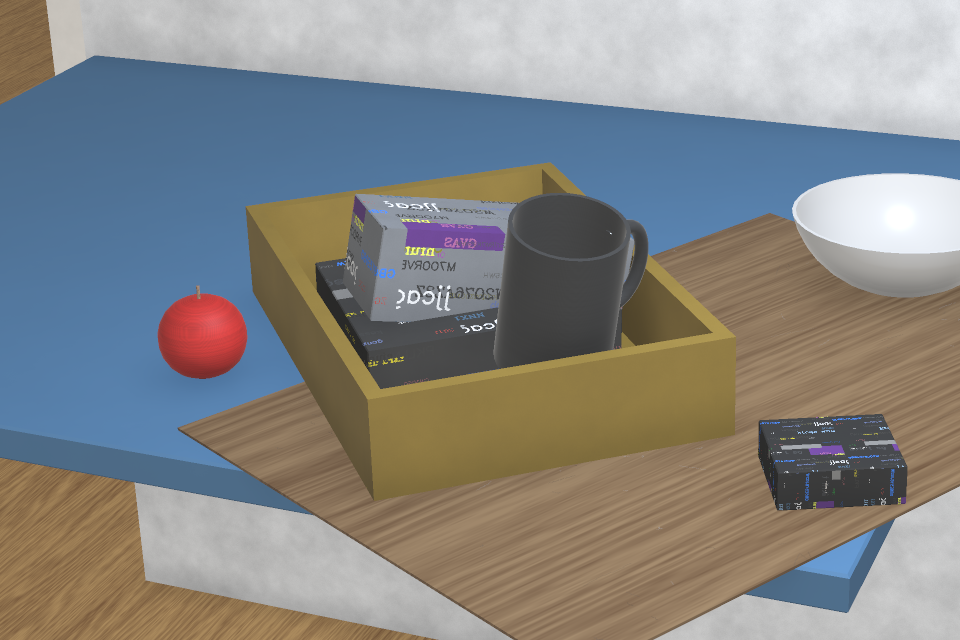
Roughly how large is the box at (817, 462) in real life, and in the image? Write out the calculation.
Real size ≈ 9.3 cm
Edge pixels: (761, 465), (903, 458)
Size in pixels = √((903 − 761)² + (465 − 458)²) = 142 px
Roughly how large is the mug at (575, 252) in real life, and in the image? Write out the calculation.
Real size ≈ 11.4 cm
Edge pixels: (564, 357), (582, 195)
Size in pixels = √((582 − 564)² + (357 − 195)²) = 163 px
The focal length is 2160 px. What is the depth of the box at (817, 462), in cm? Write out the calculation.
Depth = focal length × real size ÷ size in pixels = 2160 × 9.3 ÷ 142 = 141.5 cm
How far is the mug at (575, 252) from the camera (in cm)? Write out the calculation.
Depth = focal length × real size ÷ size in pixels = 2160 × 11.4 ÷ 163 = 151.1 cm
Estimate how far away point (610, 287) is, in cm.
144.4
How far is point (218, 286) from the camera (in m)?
1.78
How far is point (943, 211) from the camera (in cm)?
178.3
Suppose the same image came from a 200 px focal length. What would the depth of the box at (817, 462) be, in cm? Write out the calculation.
Depth = focal length × real size ÷ size in pixels = 200 × 9.3 ÷ 142 = 13.1 cm
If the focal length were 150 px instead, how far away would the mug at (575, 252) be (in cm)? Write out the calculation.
Depth = focal length × real size ÷ size in pixels = 150 × 11.4 ÷ 163 = 10.5 cm
